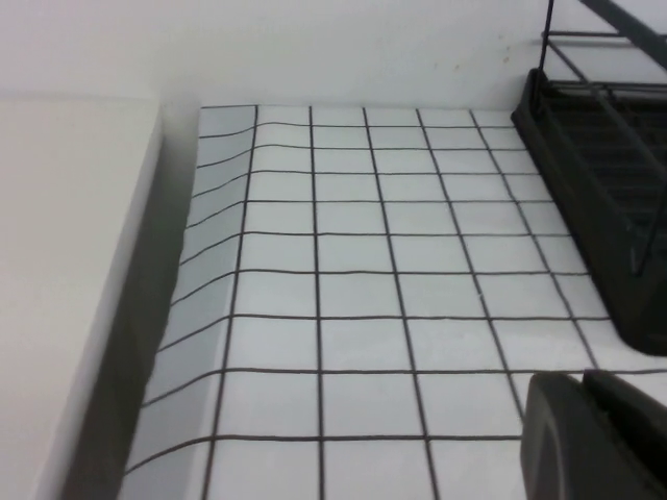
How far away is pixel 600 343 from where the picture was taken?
13.45 inches

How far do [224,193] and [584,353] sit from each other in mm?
262

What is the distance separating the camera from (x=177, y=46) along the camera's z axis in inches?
20.72

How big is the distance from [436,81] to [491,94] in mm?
50

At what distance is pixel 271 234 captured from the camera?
0.41 metres

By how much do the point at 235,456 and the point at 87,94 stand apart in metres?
0.39

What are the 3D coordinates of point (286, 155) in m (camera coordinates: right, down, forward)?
(-0.039, -0.077, 0.487)

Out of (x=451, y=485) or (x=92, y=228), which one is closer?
(x=451, y=485)

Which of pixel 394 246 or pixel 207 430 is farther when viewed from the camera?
pixel 394 246

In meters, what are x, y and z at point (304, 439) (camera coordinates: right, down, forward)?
(-0.014, 0.084, 0.292)

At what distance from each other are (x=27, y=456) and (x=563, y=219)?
0.34 metres

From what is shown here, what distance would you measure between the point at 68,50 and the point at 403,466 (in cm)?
43.7

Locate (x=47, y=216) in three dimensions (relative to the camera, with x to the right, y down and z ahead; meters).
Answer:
(-0.193, -0.027, 0.426)

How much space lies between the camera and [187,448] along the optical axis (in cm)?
29.2

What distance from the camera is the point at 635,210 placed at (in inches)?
17.03

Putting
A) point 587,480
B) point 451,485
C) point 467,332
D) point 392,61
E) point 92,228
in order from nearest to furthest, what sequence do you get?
point 587,480 < point 451,485 < point 467,332 < point 92,228 < point 392,61

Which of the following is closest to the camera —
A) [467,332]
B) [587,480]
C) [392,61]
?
[587,480]

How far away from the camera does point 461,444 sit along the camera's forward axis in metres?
0.29

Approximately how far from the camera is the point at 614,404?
9.9cm

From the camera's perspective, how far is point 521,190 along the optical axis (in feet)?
1.50

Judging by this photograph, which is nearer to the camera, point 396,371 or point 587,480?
point 587,480

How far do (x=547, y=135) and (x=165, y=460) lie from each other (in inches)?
13.92

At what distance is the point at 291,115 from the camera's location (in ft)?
1.78
